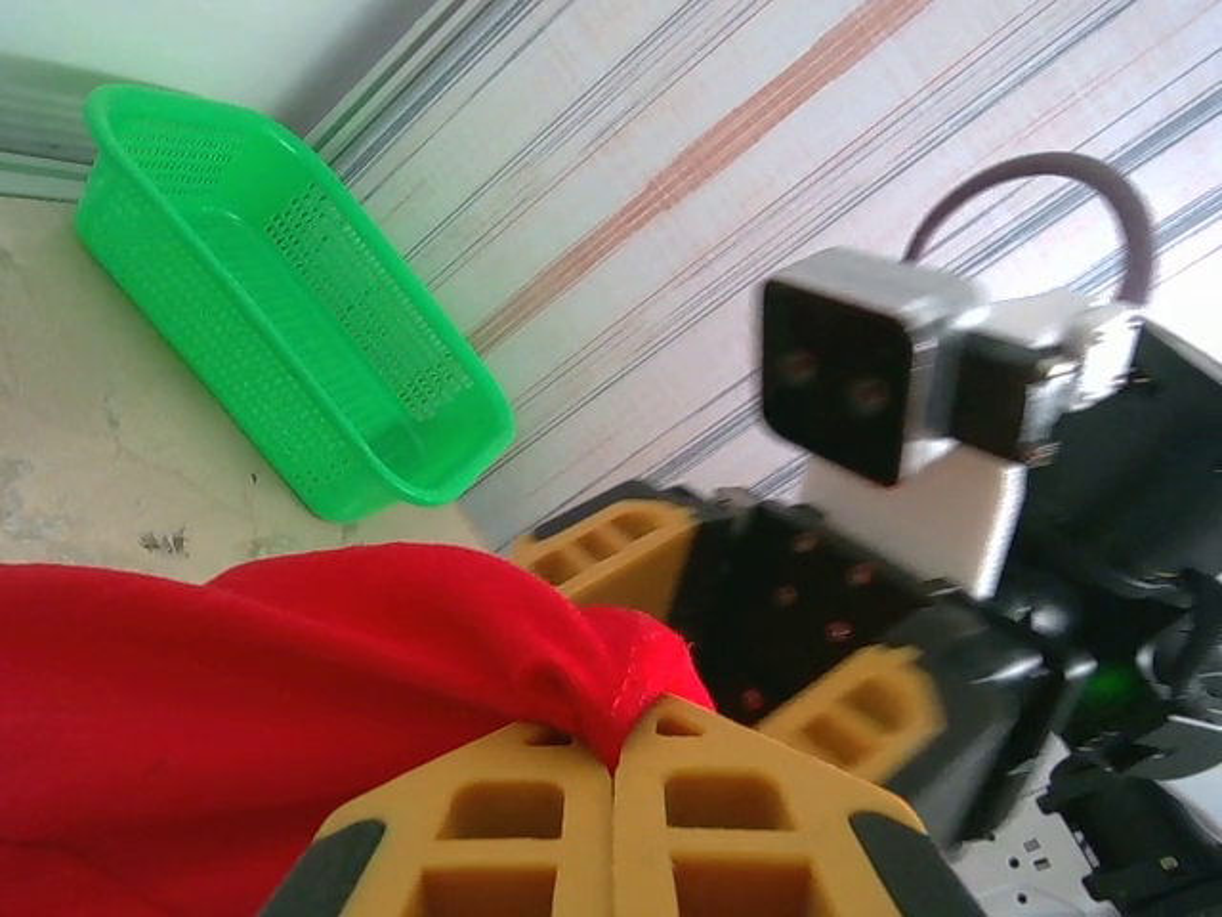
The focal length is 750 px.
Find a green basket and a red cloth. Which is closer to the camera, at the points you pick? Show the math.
Green basket: at (231, 234), depth ≈ 69.6 cm
Red cloth: at (188, 726), depth ≈ 10.7 cm
Compare the depths: 10.7 < 69.6
Closer: red cloth
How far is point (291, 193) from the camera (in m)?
0.713
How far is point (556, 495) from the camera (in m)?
0.816
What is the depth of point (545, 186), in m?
0.746
